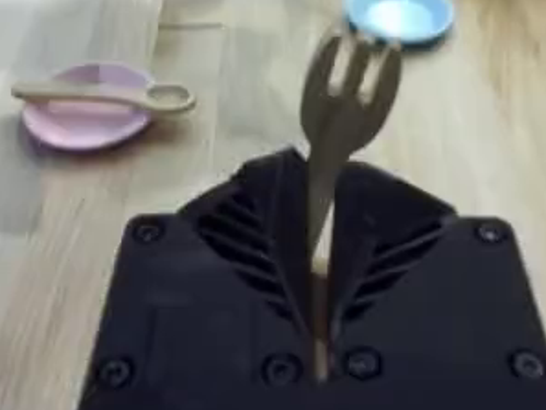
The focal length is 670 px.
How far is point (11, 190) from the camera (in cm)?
36.6
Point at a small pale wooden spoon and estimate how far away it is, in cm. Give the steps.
Position in the image: (164, 100)
Endpoints: (13, 96), (195, 99)
Size in pixels = sqrt((195 - 13)**2 + (99 - 96)**2) = 182 px
True size ~ 10.8 cm
Depth = focal length * true size / size in pixels = 670 * 10.8 / 182 = 39.8 cm
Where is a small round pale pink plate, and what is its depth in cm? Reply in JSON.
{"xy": [78, 127], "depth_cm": 39.5}
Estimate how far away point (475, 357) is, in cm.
11.3
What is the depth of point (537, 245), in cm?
34.8
